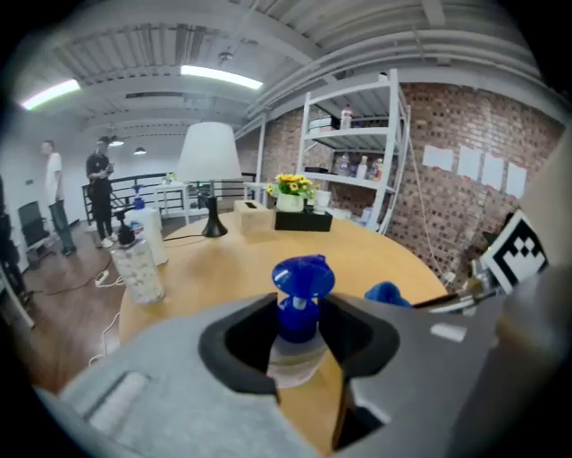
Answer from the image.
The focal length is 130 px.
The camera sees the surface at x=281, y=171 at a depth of 8.6 feet.
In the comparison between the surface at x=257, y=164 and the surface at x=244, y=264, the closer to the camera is the surface at x=244, y=264.
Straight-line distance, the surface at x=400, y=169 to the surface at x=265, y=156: 9.3 feet.
